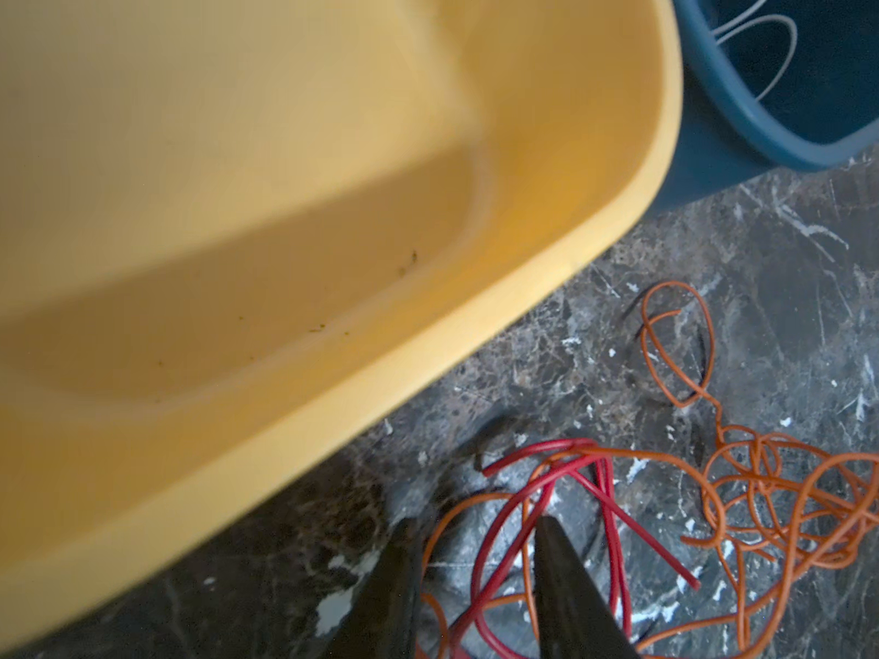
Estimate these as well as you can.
* **alignment offset from the gripper's centerline to the yellow tray near column 271, row 200:** 5.4 centimetres left, 7.2 centimetres up.
* **the blue bin near column 846, row 92 vertical misalignment, end effector frame:** 10.2 centimetres up.
* **the yellow tray near column 271, row 200 forward separation from the fingertips along the tool axis:** 4.2 centimetres.
* **jaw tips to the blue bin near column 846, row 92 forward along the tool axis:** 12.2 centimetres.
* **the blue bin near column 846, row 92 offset from gripper (L/R):** 16.2 centimetres right.
